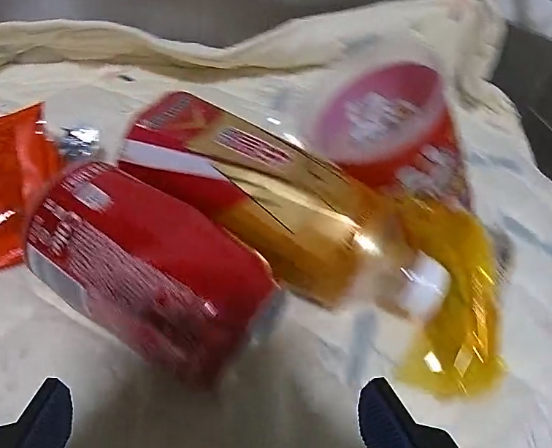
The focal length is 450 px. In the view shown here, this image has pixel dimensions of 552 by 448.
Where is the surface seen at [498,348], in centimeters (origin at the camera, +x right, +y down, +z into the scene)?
(10.9, 5.6, 19.1)

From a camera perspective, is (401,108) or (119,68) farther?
(119,68)

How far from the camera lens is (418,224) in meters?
0.221

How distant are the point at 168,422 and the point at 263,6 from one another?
0.391m

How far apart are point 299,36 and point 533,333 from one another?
0.314 m

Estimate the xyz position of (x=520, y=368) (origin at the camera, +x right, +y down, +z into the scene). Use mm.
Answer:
(152, 82, 235)

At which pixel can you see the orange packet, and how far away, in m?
(1, 186), 0.210 m

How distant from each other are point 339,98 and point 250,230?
109mm

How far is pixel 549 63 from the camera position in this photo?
560mm

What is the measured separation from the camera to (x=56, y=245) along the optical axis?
164 millimetres

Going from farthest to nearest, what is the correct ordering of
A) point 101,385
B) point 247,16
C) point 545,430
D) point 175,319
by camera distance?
point 247,16
point 545,430
point 101,385
point 175,319

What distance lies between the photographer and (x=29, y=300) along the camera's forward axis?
0.654 ft

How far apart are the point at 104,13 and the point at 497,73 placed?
1.684 feet

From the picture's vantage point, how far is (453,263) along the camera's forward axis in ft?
0.689

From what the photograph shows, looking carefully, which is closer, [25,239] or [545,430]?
[25,239]

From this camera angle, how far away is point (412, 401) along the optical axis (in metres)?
0.206

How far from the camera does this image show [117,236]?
0.538 feet

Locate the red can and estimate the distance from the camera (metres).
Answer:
(148, 266), 0.159 metres

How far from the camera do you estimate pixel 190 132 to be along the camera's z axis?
0.219m
